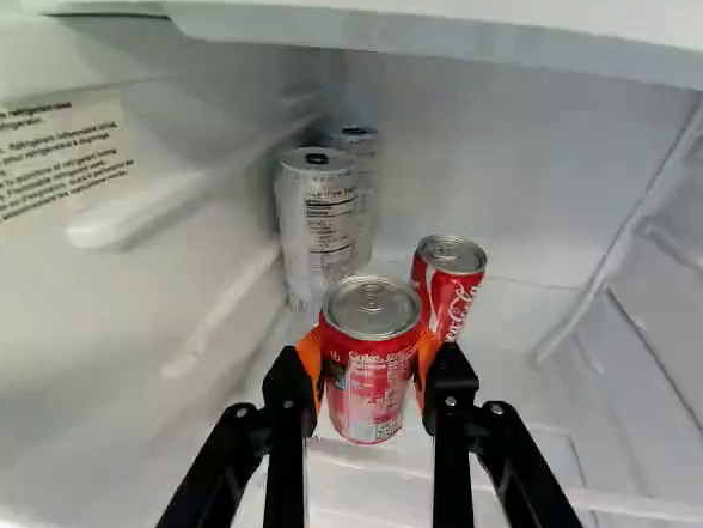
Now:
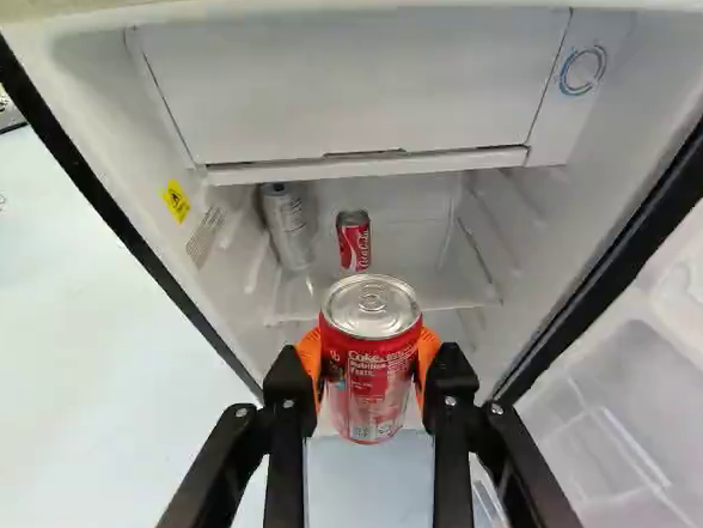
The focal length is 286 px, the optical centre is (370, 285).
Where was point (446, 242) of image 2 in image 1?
[567, 326]
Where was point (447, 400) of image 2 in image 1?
on the gripper
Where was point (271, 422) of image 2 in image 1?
on the gripper
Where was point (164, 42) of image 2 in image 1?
out of view
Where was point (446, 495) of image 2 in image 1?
on the gripper
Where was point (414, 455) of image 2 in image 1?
out of view
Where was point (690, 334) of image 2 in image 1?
out of view
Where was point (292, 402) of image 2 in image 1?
on the gripper
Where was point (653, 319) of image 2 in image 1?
out of view
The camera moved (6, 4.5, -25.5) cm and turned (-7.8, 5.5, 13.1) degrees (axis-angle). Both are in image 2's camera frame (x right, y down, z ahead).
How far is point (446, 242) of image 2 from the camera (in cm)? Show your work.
In image 1: (567, 326)
Lens distortion: small
Without the rotation = (567, 326) rotated by (7.8, -5.5, -13.1) degrees = (529, 246)
Disparity in x = 529 - 446 = 83 px
Pixels from centre = 529 - 370 = 159 px
Depth = (focal length × move right - pixels from centre × move ahead) / disparity = (286 × 6 - 159 × (-25.5)) / 83 = (1716 - (-4054.5)) / 83 = 5770.5 / 83 = 69.5 cm
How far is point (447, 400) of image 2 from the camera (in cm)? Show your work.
In image 1: it moves with the camera, so can't triangulate
Estimated depth ≈ 12.6 cm
